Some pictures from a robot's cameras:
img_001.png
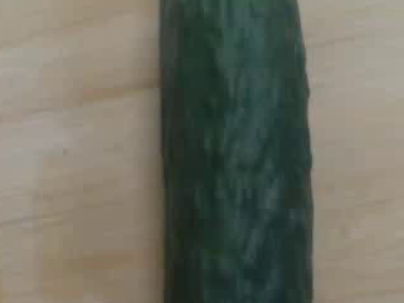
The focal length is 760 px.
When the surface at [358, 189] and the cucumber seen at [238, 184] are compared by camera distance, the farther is the surface at [358, 189].
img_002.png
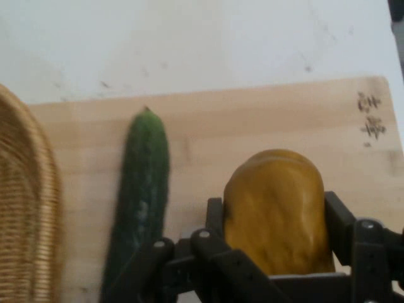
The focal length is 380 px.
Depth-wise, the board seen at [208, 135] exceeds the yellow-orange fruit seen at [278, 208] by 17 cm.
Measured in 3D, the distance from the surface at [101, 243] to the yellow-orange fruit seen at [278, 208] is 19 cm.
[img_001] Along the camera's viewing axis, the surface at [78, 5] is 24 cm out.
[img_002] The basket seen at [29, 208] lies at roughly 32 cm from the camera.
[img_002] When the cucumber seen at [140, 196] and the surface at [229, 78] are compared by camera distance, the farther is the surface at [229, 78].
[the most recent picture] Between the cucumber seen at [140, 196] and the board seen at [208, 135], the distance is 8 cm.
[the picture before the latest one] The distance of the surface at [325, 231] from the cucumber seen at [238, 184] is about 5 cm.
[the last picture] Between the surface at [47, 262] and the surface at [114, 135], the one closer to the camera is the surface at [47, 262].
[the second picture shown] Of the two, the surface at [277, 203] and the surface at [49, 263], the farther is the surface at [49, 263].
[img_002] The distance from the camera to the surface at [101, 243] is 31 cm.
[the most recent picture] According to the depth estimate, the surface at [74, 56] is 37 cm from the camera.
